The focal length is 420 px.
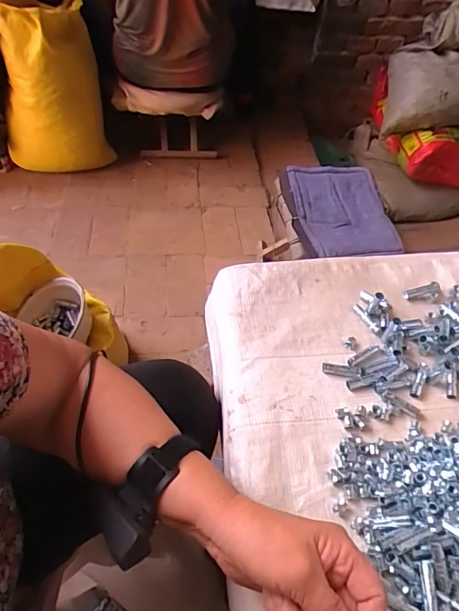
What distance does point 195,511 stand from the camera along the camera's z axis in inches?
13.04

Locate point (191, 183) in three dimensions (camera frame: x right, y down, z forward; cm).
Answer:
(-13.9, -44.1, 150.9)

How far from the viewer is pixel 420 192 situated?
182.6 cm

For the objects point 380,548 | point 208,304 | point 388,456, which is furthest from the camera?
point 208,304

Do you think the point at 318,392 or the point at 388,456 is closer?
the point at 388,456

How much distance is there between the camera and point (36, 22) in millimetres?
1022

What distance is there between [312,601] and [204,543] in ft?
0.29

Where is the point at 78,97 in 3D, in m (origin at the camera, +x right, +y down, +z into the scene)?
(-0.422, -0.580, 1.158)

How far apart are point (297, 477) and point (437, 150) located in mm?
1709

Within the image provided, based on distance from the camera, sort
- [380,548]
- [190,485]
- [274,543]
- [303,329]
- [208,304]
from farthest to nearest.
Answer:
[208,304] → [303,329] → [380,548] → [190,485] → [274,543]

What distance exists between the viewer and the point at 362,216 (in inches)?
41.28

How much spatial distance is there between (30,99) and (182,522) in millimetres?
1278

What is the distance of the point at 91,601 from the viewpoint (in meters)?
0.75

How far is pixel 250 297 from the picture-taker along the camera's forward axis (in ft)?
1.80

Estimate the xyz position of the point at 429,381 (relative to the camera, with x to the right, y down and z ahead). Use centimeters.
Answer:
(23.7, 9.0, 50.0)

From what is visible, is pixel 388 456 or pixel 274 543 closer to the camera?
pixel 274 543

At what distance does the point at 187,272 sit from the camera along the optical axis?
125.3cm

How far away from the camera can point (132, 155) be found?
61.36 inches

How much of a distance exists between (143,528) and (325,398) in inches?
9.34

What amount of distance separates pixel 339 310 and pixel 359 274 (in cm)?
7.2

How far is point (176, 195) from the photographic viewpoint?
144.8 cm

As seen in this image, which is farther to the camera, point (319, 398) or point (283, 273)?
point (283, 273)

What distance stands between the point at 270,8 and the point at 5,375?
1742mm
